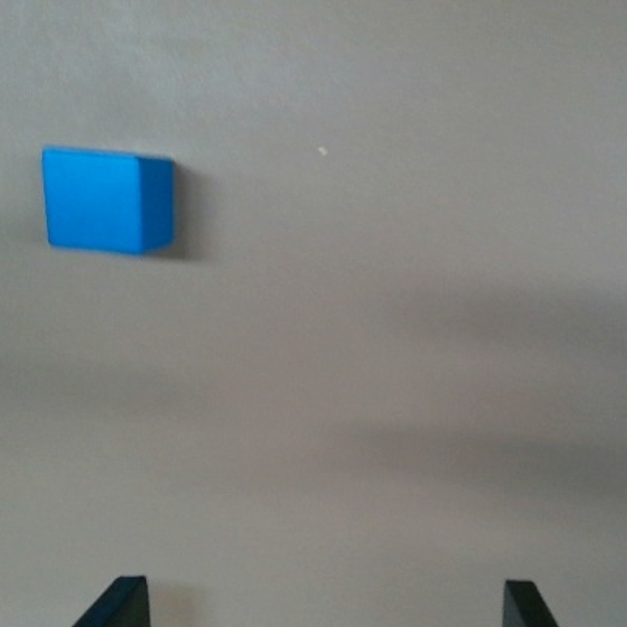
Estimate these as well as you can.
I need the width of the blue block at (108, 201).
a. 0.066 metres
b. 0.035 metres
a
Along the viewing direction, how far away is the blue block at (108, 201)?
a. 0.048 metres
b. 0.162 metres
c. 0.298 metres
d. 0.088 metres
c
